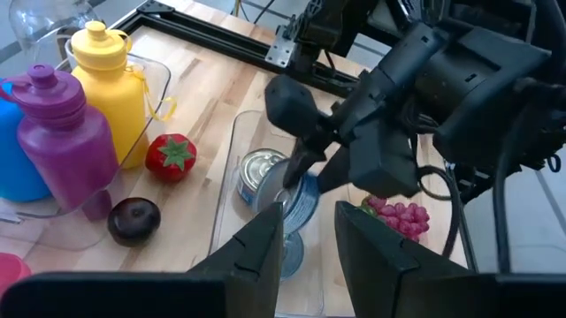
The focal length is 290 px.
Aligning with the yellow bottle at (112,84). Lateral correction? Vertical correction?
(1) left: 20 centimeters and down: 3 centimeters
(2) left: 20 centimeters and up: 3 centimeters
(3) right: 20 centimeters and down: 3 centimeters
(4) right: 20 centimeters and up: 3 centimeters
(2)
find the forward offset of the purple bottle at (64,129) from the fingertips along the approach axis
(1) 33 centimeters
(2) 15 centimeters
(2)
How far apart sideways are the gripper tips and the blue bottle at (22,185), and in what direction?
(1) right: 31 centimeters
(2) left: 31 centimeters
(2)
